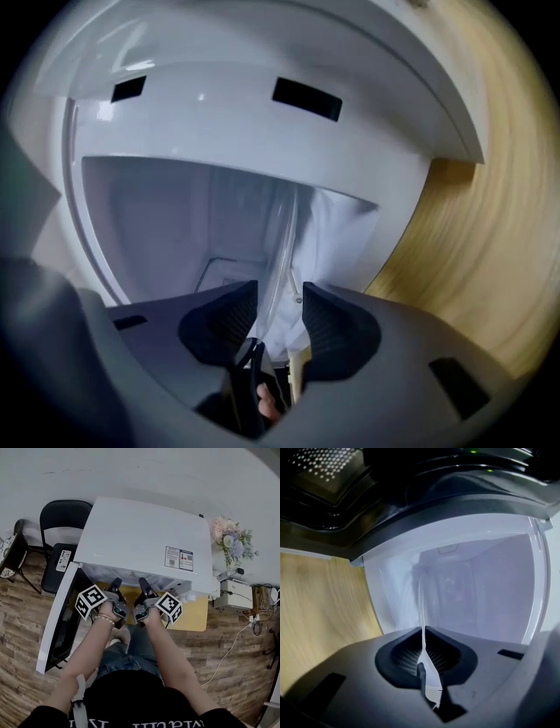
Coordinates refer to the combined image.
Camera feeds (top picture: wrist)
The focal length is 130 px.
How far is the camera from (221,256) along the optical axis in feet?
1.278

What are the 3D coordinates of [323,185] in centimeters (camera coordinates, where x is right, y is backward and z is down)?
(1.9, -5.5, -1.6)

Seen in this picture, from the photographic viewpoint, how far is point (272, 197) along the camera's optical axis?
1.094 feet

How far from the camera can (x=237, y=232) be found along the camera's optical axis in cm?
37.4

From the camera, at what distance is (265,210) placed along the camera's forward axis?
348mm

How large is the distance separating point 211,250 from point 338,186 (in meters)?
0.425

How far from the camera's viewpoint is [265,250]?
396mm

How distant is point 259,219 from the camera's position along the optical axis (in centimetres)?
35.8

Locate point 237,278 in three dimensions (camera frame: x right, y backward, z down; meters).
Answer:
(-0.107, -0.310, 0.147)

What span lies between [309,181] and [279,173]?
1.3cm

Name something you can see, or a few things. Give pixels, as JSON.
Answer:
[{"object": "glass turntable plate", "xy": [282, 249]}]

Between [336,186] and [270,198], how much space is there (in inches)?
11.29

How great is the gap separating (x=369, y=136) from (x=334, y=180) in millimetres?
27

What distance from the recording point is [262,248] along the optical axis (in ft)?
1.288

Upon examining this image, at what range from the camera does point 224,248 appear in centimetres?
38.7
